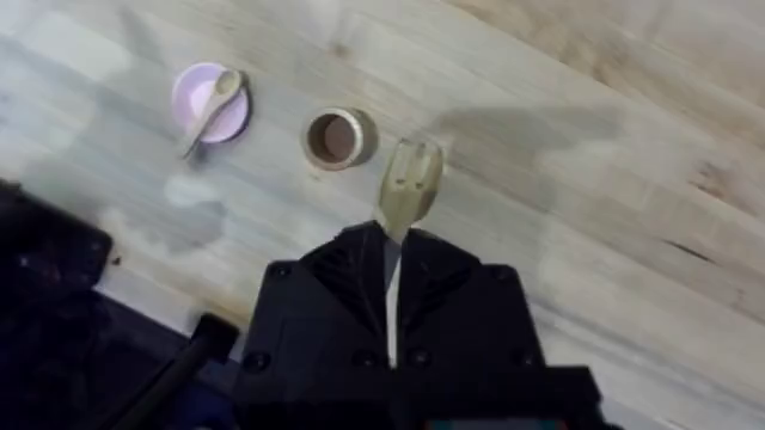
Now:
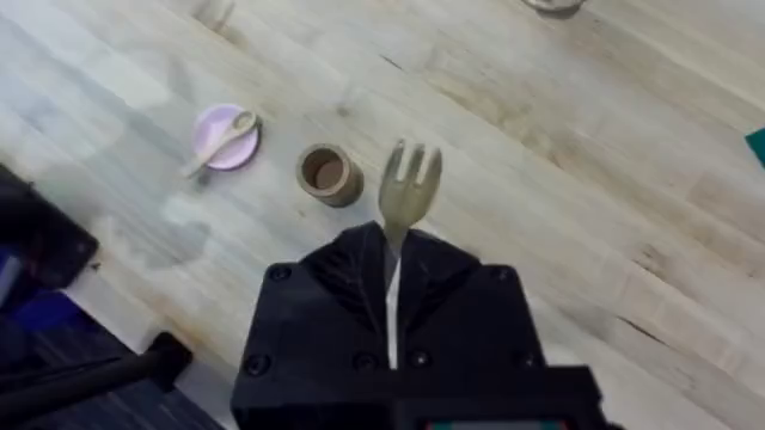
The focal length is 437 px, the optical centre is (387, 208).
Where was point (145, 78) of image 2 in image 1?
[96, 40]
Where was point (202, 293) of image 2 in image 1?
[232, 272]
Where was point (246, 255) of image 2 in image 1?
[266, 229]
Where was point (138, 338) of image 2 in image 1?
[182, 321]
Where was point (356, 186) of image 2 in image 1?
[371, 142]
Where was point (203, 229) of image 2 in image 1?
[215, 209]
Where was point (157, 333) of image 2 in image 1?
[199, 316]
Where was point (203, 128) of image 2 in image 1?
[183, 96]
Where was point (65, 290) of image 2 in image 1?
[95, 288]
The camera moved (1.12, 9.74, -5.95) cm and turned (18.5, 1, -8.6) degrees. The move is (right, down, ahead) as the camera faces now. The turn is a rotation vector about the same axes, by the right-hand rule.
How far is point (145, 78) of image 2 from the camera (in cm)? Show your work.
Same point in image 1: (96, 40)
Lens distortion: small
With the camera's turn undone = (96, 40) rotated by (-18.5, -1, 8.6) degrees = (125, 149)
Disparity in y = 149 − 78 = 71 px
Pixels from centre = 149 − 208 = -59 px
Depth = (focal length × move down − pixels from centre × move ahead) ÷ disparity = (437 × 9.74 − (-59) × (-5.95)) ÷ 71 = (4256.38 − 351.05) ÷ 71 = 3905.33 ÷ 71 = 55.0 cm
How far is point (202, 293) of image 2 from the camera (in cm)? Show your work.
Same point in image 1: (232, 272)
Lens distortion: small
With the camera's turn undone = (232, 272) rotated by (-18.5, -1, 8.6) degrees = (187, 401)
Disparity in y = 401 − 293 = 108 px
Pixels from centre = 401 − 208 = 193 px
Depth = (focal length × move down − pixels from centre × move ahead) ÷ disparity = (437 × 9.74 − 193 × (-5.95)) ÷ 108 = (4256.38 − (-1148.35)) ÷ 108 = 5404.73 ÷ 108 = 50.0 cm
